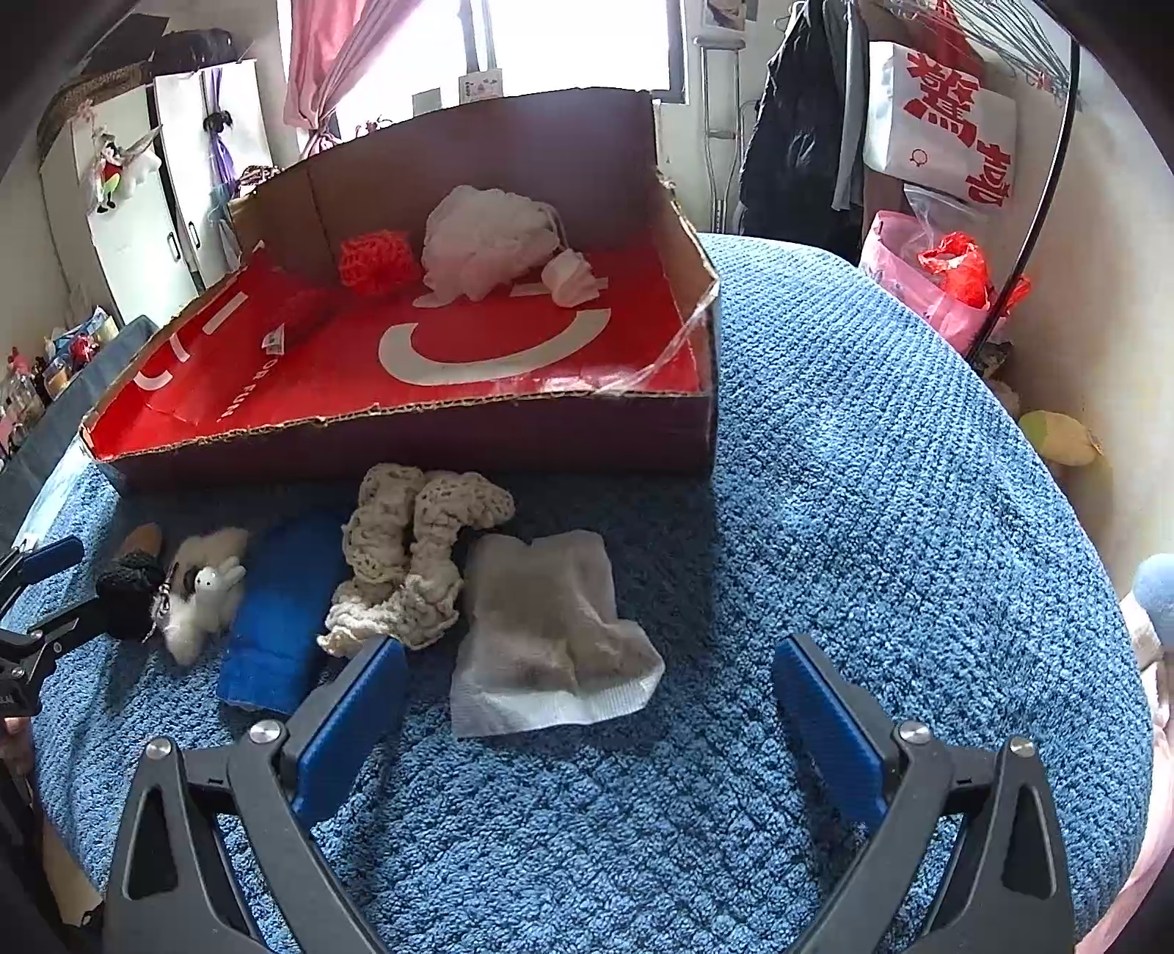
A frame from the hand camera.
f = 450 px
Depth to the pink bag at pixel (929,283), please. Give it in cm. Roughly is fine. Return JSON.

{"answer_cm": 48}

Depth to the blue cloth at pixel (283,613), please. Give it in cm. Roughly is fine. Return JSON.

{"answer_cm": 11}

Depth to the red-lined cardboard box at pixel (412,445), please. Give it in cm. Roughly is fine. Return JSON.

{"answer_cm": 13}

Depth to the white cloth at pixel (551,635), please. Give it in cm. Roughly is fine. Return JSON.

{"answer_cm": 11}

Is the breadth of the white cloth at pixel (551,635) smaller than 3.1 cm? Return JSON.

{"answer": false}

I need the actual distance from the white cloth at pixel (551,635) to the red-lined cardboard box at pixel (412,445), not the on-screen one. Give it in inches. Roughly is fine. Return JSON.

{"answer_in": 3}

